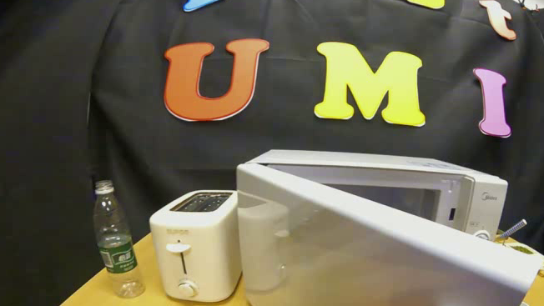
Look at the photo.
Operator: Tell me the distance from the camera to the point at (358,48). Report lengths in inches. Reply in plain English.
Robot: Maybe 29.9 inches.
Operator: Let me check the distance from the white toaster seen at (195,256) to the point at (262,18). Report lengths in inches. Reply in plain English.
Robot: Roughly 30.5 inches in a straight line.
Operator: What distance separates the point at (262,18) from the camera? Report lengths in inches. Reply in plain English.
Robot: About 29.9 inches from the camera.
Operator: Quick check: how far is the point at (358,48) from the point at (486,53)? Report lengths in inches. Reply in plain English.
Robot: It comes to 20.5 inches.
